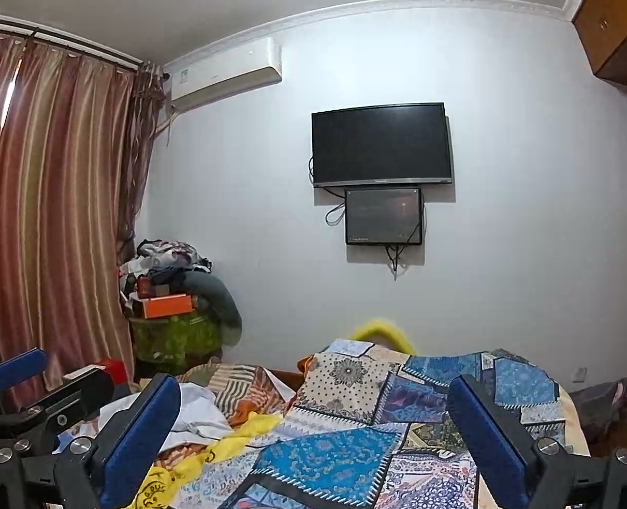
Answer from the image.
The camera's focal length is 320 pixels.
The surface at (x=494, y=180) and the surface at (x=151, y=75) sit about 2.505 metres from each other.
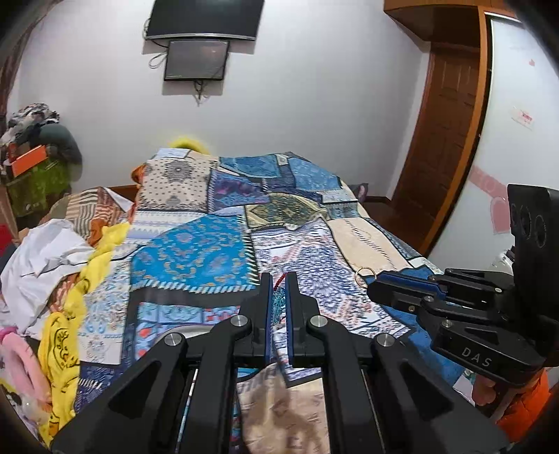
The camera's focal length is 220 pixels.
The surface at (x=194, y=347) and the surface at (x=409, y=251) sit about 0.525 metres from each other.
